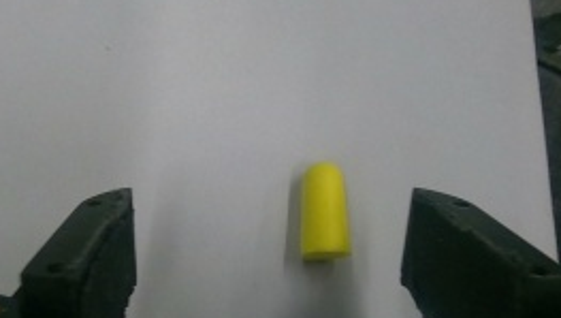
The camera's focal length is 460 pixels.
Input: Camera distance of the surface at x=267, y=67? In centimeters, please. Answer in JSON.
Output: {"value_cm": 13.8}
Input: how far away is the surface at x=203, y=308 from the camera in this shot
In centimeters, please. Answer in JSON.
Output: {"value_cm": 11.4}
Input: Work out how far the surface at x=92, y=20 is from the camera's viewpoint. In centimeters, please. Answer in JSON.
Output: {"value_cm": 13.2}
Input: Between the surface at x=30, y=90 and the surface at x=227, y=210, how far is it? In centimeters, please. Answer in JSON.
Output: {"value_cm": 6.3}
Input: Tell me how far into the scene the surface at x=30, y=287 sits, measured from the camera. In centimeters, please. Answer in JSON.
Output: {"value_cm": 6.0}
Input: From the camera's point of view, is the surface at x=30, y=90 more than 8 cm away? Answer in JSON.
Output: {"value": true}
